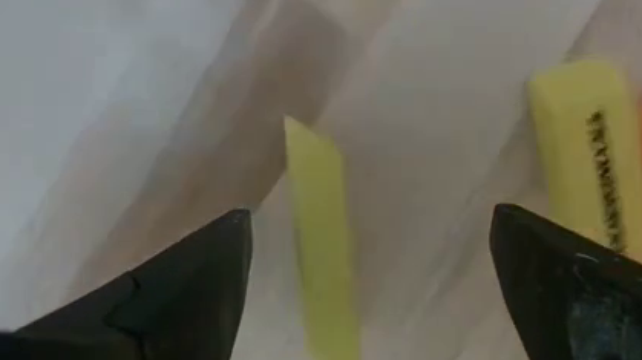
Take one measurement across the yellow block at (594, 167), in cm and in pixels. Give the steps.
Physical size ≈ 2.3 cm
Endpoints: (546, 177), (640, 158)
Size in the image = √((640 - 546)² + (177 - 158)²) = 96 px
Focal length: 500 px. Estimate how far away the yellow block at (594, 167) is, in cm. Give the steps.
Depth = focal length · physical size / size in the image = 500 · 2.3 / 96 = 12.0 cm
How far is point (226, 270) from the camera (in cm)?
8.6
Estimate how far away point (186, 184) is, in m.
0.122
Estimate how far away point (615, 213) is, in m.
0.123
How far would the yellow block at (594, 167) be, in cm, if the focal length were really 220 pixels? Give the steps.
Depth = focal length · physical size / size in the image = 220 · 2.3 / 96 = 5.3 cm
